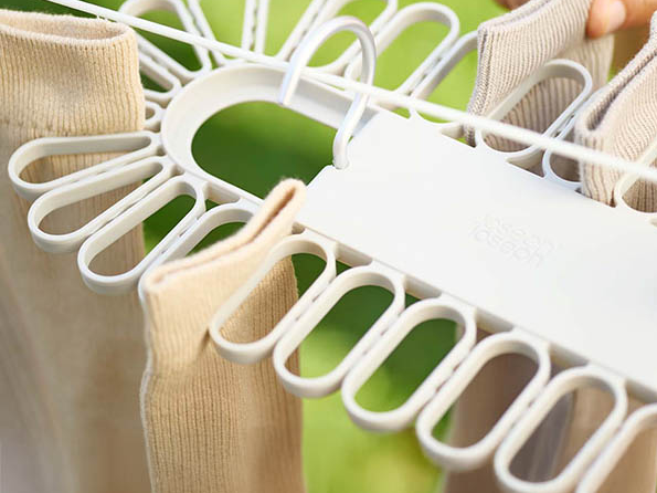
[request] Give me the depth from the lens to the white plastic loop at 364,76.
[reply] around 61.4 cm
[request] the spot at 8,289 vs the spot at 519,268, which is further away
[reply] the spot at 8,289
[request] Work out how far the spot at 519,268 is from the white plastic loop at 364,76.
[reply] around 10.3 cm
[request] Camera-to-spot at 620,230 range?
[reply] around 57.4 cm
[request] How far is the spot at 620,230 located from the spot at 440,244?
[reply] around 6.5 cm
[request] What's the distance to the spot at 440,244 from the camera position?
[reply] around 57.3 cm
